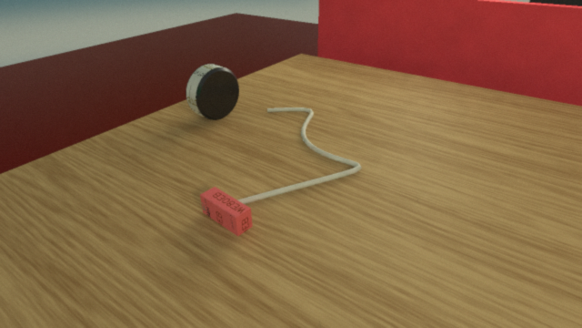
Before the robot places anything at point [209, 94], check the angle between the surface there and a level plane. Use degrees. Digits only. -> 90
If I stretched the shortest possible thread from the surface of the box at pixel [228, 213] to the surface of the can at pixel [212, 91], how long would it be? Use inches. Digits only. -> 8.2
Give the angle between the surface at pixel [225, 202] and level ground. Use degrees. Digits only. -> 1
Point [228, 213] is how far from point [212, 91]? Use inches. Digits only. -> 10.8
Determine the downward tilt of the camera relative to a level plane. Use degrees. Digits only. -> 31
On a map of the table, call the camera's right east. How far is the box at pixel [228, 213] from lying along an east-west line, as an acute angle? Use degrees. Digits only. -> 42
